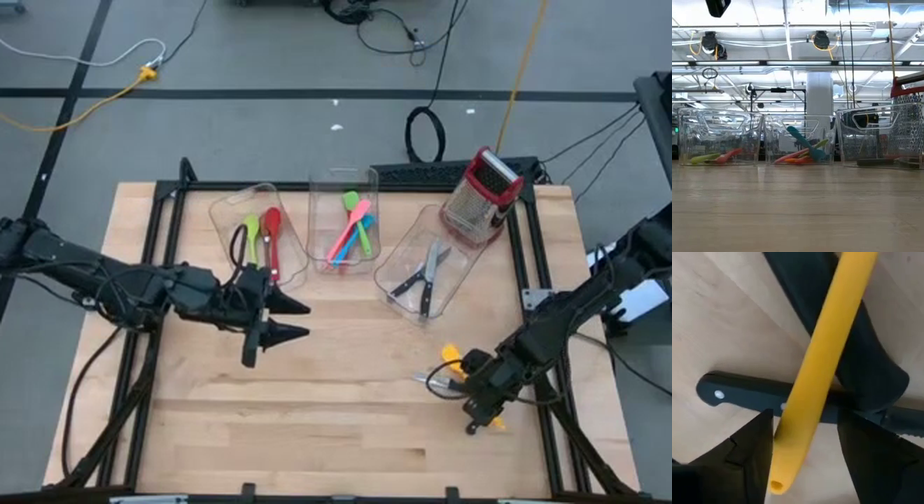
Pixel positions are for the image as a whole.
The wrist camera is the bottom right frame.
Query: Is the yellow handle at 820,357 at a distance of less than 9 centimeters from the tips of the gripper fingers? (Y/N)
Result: Y
